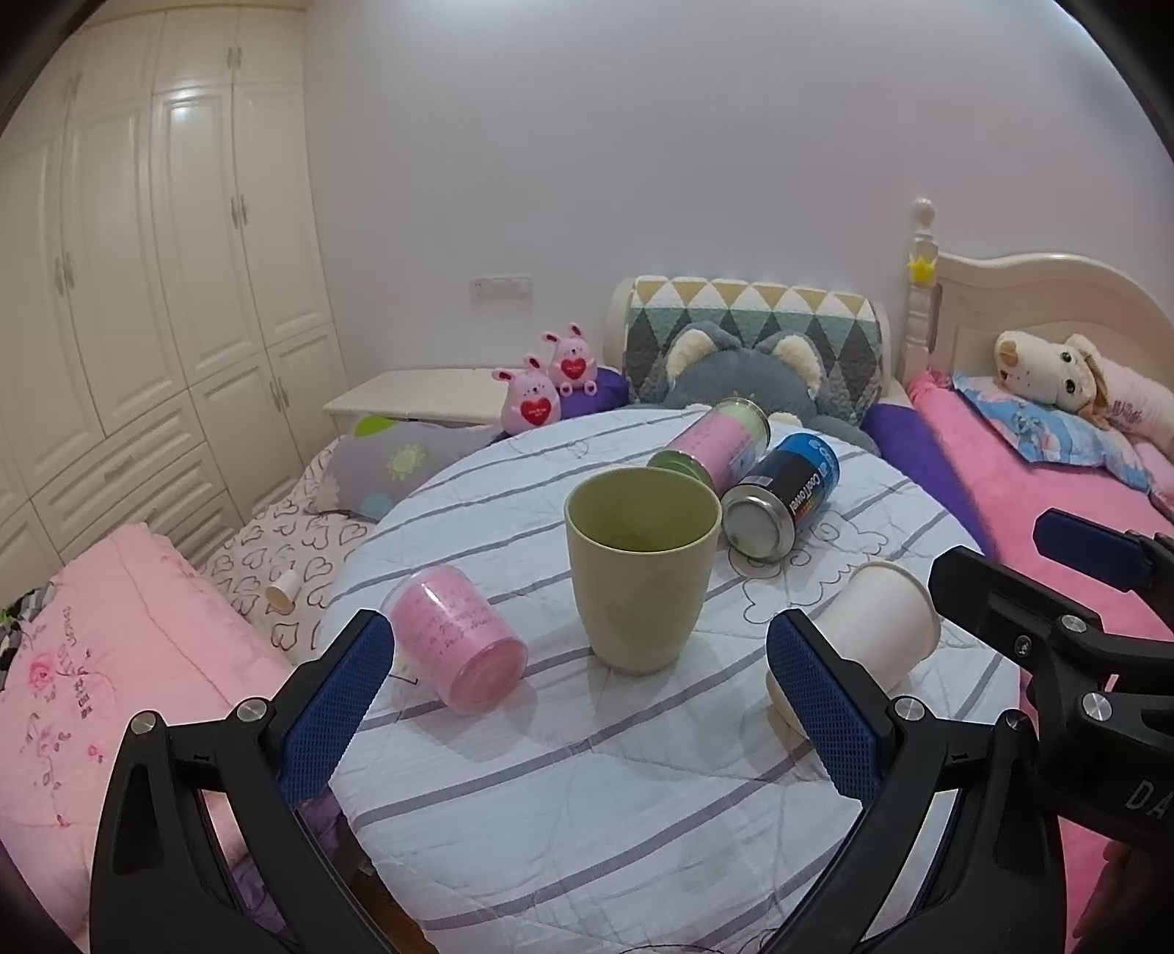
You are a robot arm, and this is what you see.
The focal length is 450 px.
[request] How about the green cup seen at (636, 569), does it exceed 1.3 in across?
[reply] Yes
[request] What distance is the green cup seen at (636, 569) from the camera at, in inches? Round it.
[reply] 8 in
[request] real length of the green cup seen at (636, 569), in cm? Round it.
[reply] 12 cm
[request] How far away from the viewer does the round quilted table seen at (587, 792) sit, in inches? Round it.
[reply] 7 in
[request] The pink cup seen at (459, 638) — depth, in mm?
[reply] 215 mm
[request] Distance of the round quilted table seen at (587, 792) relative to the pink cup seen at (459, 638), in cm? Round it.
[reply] 10 cm
